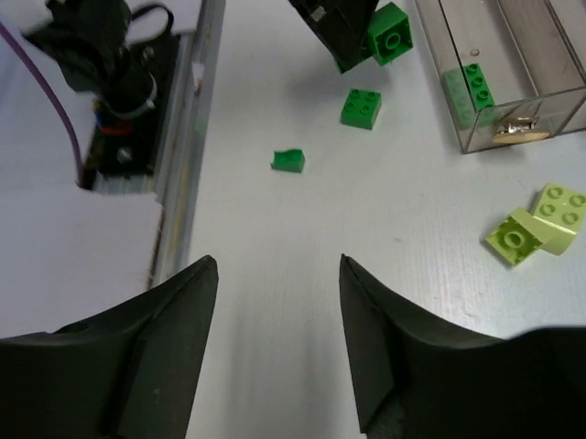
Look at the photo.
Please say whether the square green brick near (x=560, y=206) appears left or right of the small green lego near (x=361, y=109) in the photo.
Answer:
Right
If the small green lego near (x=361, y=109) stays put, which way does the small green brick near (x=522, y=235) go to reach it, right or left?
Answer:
Left
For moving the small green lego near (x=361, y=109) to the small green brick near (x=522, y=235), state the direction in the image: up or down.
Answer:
Down
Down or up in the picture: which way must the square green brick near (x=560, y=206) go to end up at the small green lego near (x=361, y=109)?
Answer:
Up
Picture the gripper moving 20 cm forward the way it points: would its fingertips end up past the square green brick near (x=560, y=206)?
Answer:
Yes
